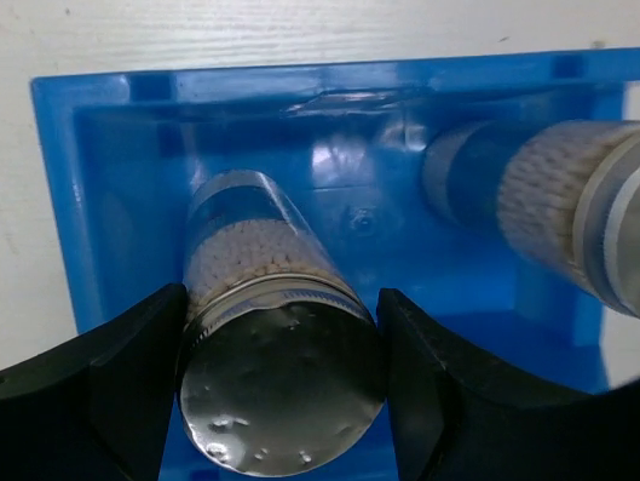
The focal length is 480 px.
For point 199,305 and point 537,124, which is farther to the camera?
point 537,124

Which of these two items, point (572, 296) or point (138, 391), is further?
point (572, 296)

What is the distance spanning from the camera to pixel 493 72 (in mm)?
155

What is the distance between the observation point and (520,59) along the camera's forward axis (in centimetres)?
15.5

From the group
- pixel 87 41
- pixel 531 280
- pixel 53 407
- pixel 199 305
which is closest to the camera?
pixel 53 407

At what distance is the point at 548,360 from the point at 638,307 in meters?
0.117

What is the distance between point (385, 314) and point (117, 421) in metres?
0.073

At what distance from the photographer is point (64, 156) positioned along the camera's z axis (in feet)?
0.475

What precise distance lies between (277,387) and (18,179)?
21.1 cm

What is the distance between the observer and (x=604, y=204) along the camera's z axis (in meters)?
0.132

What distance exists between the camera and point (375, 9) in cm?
25.2

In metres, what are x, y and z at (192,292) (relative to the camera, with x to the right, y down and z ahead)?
(-0.037, 0.015, 0.135)

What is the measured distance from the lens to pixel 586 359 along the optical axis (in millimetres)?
241

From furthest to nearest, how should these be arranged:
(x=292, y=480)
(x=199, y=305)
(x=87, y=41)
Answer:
(x=87, y=41)
(x=292, y=480)
(x=199, y=305)

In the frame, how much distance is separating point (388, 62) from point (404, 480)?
119 millimetres

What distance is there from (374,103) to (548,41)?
0.350 feet

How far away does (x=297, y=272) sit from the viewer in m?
0.127

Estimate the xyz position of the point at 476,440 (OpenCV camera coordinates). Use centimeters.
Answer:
(2.2, 2.8, 6.6)

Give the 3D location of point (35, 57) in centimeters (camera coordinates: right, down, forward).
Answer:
(-14.5, -9.3, 23.5)

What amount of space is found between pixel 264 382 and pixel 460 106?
0.675ft

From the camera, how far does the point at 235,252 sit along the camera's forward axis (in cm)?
14.1

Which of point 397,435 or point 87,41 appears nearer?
point 397,435

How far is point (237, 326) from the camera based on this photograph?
0.363ft
